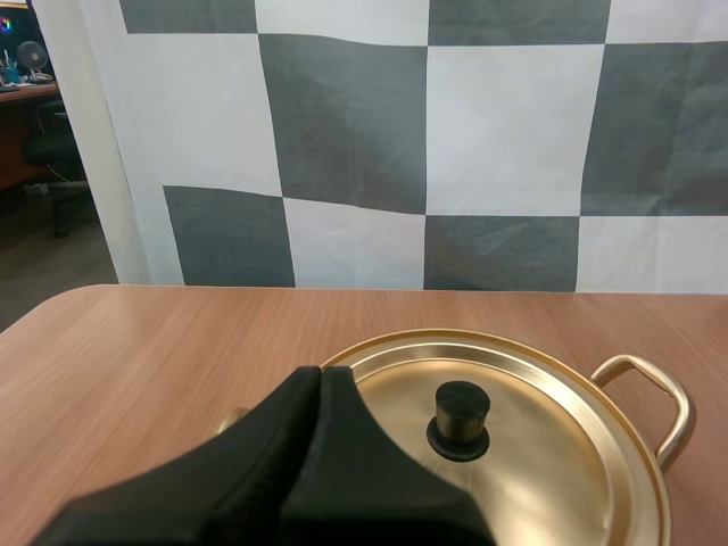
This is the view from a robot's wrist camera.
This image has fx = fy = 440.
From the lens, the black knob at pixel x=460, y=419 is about 18.2 cm away.
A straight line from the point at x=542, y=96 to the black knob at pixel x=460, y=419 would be 33.7 cm long.
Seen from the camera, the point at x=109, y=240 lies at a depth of 52.1 cm.
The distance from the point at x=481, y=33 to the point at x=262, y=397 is 36.2 cm.
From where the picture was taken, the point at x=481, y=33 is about 39.3 cm away.
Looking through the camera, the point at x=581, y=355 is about 36.6 cm away.
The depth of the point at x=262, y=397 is 33.0 cm.
